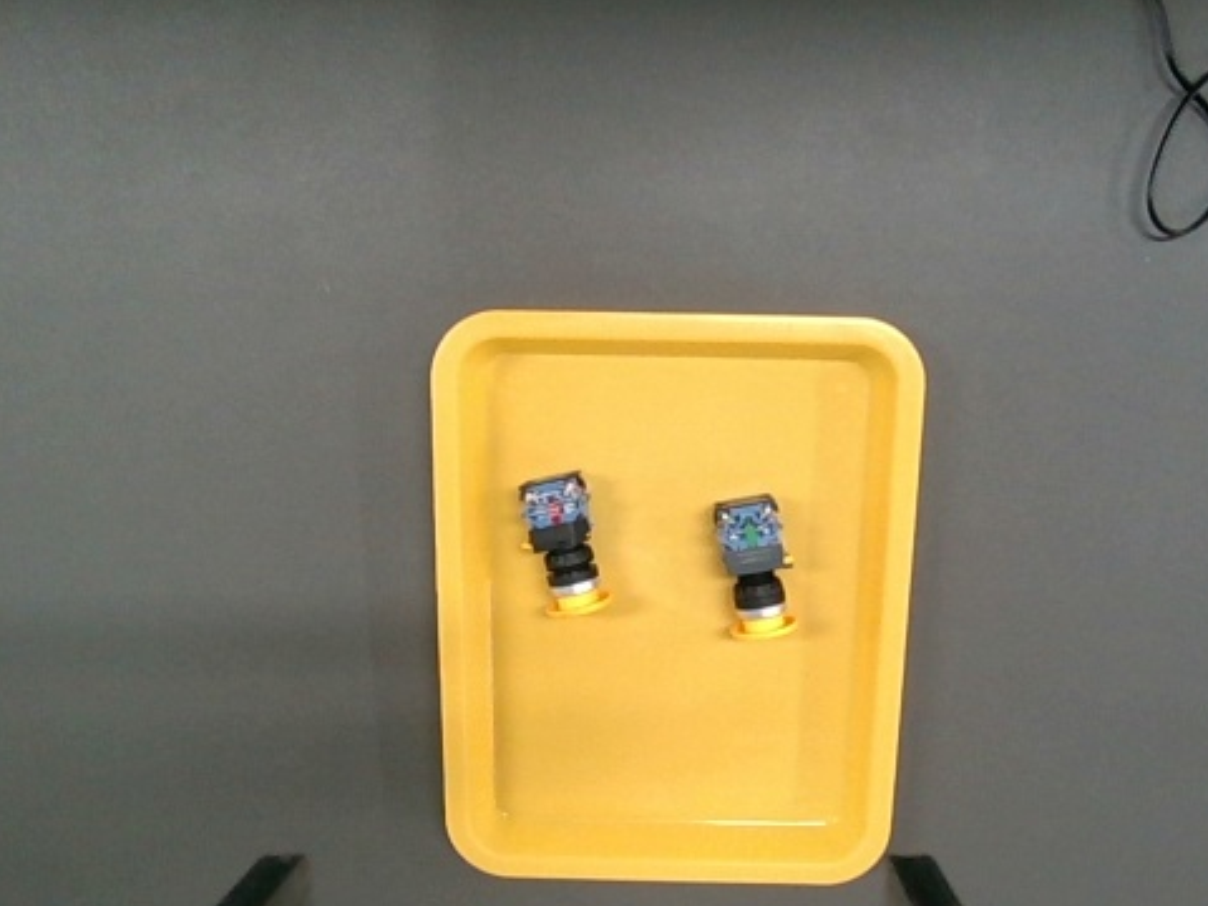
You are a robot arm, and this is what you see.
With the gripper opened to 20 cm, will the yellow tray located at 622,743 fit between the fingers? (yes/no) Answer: no
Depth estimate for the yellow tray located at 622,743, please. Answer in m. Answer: 0.600
